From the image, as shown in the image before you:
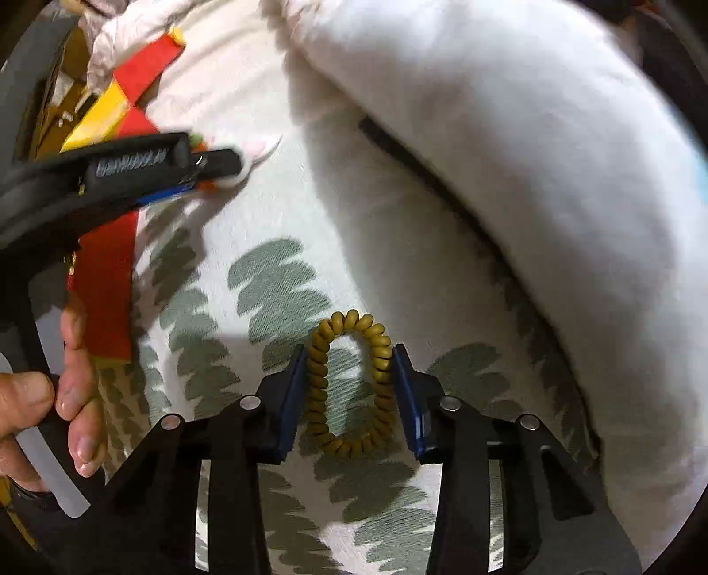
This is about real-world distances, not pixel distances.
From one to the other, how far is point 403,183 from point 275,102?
0.408 ft

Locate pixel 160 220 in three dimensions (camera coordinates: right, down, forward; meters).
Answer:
(-0.145, -0.050, 0.171)

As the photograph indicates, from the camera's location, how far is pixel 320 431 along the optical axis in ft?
0.383

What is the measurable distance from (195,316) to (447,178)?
6.00 inches

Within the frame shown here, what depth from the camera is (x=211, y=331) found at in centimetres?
14.2

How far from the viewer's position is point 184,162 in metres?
0.072

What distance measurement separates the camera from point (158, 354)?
0.150 m

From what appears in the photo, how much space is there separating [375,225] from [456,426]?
0.107 metres

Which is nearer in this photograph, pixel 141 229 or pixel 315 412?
pixel 315 412

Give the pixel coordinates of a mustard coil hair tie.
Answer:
(320, 367)

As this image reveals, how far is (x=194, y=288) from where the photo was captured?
150mm

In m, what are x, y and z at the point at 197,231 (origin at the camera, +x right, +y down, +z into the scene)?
(-0.100, -0.035, 0.158)

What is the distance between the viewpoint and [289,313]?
0.449 feet

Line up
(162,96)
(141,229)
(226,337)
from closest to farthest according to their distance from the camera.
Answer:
(226,337) → (141,229) → (162,96)

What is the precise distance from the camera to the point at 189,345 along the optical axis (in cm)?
14.4

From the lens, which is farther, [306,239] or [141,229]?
[141,229]

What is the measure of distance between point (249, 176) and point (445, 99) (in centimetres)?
13.6

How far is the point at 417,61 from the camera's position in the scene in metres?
0.069
